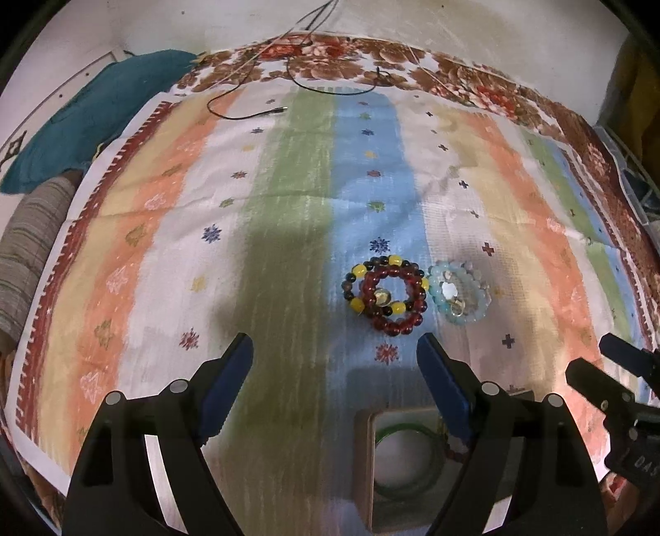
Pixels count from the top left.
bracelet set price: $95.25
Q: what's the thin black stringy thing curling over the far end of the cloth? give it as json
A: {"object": "cable"}
Q: Let me check the distance from the point located at (366,462) to the floral sheet located at (475,78). (in centimetres) Leave out the unit.
A: 94.0
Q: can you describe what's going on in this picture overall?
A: a striped, patterned cloth is spread over a floral one, with some beaded bracelets and a shallow tray or box on top. a thin black cable lies near the far edge, and there are cushions off to the left. dark gripper jaws reach in from the bottom of the view.
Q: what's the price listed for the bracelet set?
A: the bracelet set is listed at $95.25.
Q: Is the camera more than 20 cm away from the striped cloth located at (288,197)?
A: yes
Q: depth of the point located at (366,462)
(in centimetres) Leave out the unit.
A: 12.4
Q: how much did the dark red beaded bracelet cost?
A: can't tell from the photo
